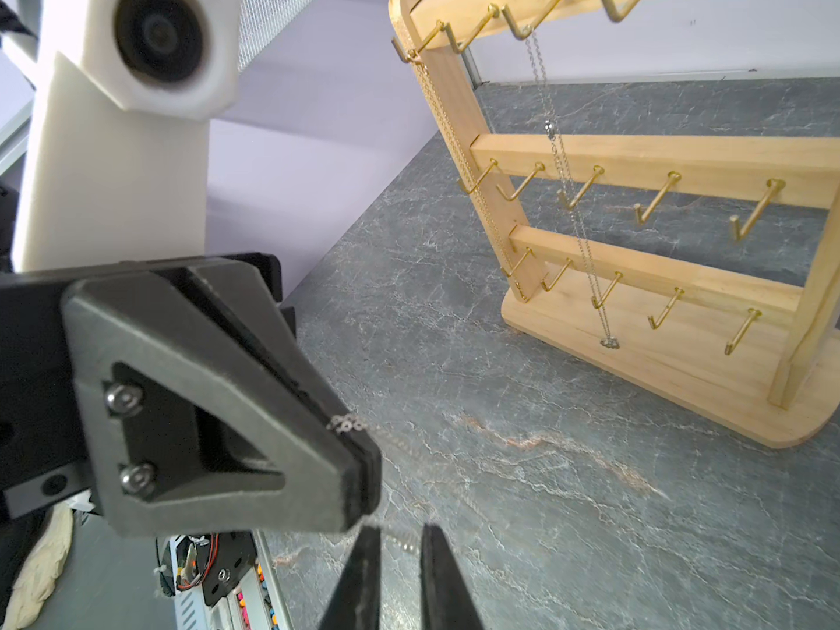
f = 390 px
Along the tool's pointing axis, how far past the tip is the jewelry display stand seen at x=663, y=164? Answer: 15.0 cm
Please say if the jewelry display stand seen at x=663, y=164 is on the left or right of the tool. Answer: right
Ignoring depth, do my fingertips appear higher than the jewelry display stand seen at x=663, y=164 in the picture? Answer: no
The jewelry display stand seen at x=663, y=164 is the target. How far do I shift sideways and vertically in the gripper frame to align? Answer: right 13.3 cm, up 6.9 cm
